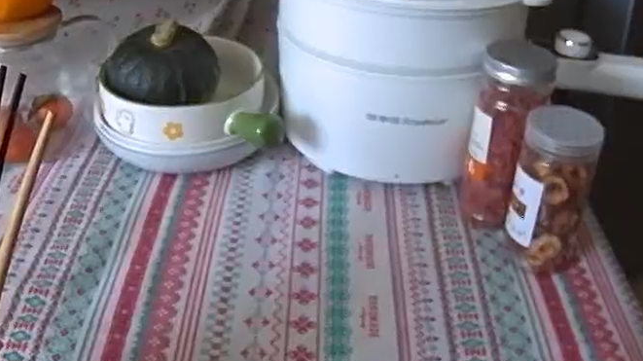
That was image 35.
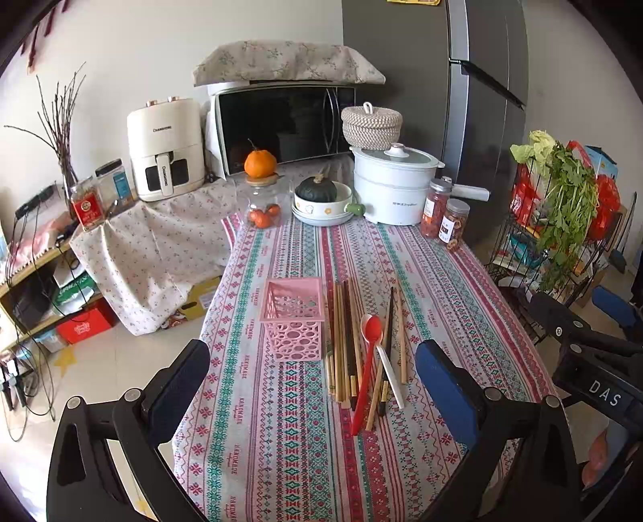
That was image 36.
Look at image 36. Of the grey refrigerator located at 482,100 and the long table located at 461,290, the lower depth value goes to the long table.
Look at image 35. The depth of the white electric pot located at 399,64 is 56.7 centimetres.
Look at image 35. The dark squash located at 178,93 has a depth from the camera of 61.3 centimetres.
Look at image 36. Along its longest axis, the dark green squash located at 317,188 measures 10.8 centimetres.
